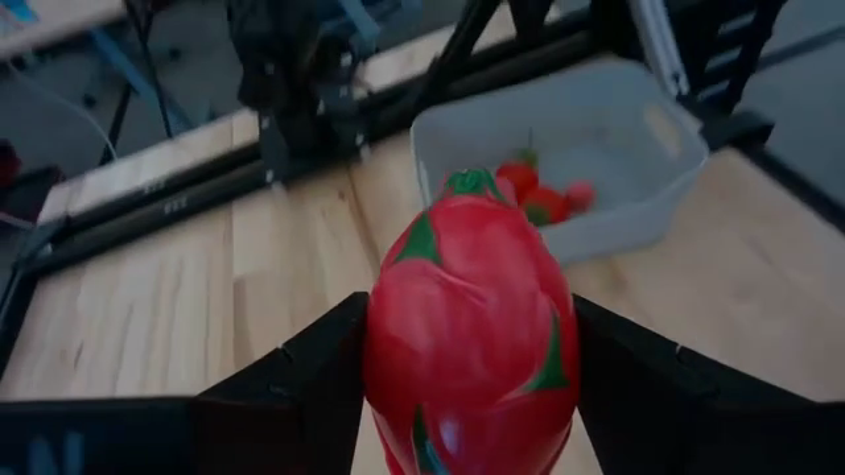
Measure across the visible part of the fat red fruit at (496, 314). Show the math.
True size ≈ 4.4 cm
Endpoints: (369, 305), (577, 320)
Size in pixels = √((577 - 369)² + (320 - 305)²) = 209 px
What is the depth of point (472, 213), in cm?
9.4
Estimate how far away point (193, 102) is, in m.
2.437
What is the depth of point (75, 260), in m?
0.504
